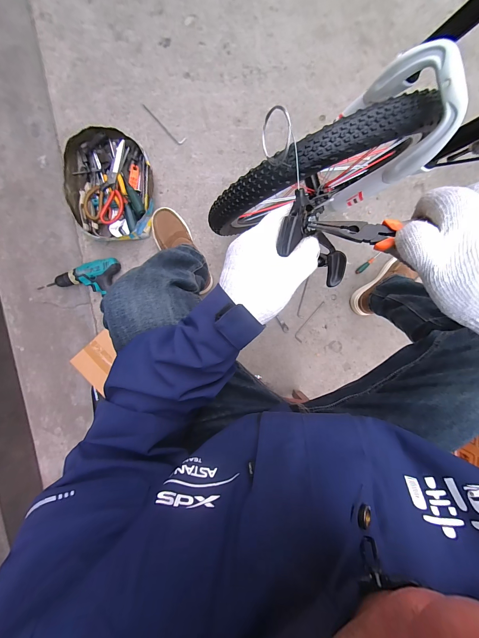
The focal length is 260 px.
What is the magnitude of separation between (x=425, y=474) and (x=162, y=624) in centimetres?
22.3

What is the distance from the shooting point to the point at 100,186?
0.742 metres

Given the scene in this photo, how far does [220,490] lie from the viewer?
0.231 m

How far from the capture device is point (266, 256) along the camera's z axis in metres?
0.270

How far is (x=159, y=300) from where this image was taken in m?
0.328

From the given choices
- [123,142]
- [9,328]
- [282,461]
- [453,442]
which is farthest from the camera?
[9,328]

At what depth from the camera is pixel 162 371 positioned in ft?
0.880

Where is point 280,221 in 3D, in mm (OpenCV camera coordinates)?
(45, -106, 280)

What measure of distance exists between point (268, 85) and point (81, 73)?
0.541m

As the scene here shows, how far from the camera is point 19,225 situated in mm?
769

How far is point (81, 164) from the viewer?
0.745 meters

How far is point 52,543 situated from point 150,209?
74.2cm

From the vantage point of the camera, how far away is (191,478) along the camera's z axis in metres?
0.234

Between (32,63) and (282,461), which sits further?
(32,63)

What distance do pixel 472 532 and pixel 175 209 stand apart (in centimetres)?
86.8

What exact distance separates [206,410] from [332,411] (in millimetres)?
236

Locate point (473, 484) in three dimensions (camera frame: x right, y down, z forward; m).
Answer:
(0.175, 0.124, 0.194)

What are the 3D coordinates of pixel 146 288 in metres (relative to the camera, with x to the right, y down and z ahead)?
(-0.120, -0.039, 0.332)

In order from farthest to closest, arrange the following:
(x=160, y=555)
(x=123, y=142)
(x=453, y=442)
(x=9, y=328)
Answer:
(x=9, y=328) > (x=123, y=142) > (x=453, y=442) > (x=160, y=555)

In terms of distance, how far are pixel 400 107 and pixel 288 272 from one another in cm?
30.1

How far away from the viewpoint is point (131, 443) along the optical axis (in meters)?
0.275

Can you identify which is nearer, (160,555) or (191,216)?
(160,555)

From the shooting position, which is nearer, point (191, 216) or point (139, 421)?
point (139, 421)
